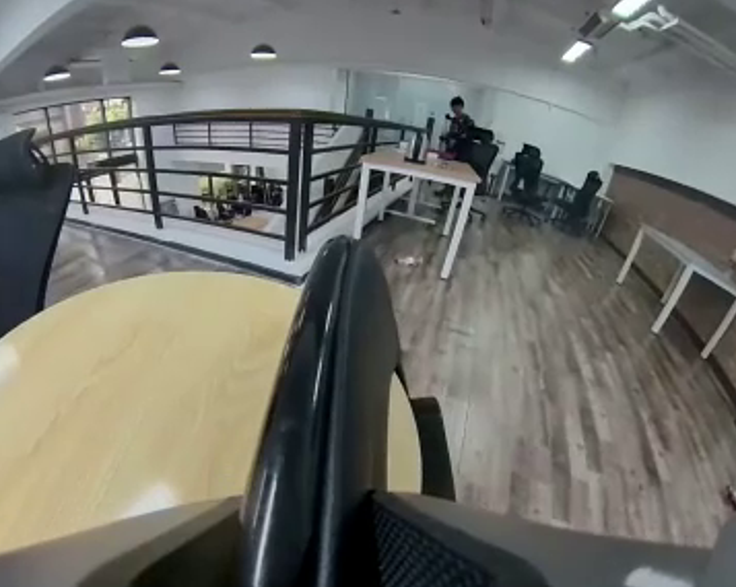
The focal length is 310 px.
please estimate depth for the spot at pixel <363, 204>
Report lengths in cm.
Approx. 227.4 cm
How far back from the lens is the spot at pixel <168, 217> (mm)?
Approx. 2245 mm
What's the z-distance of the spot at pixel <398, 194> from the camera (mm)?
Approx. 4289 mm
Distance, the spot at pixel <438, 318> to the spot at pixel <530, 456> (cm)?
Approx. 95.3 cm
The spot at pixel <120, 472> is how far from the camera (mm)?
Approx. 190 mm
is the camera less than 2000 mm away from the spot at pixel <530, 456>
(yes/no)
Yes
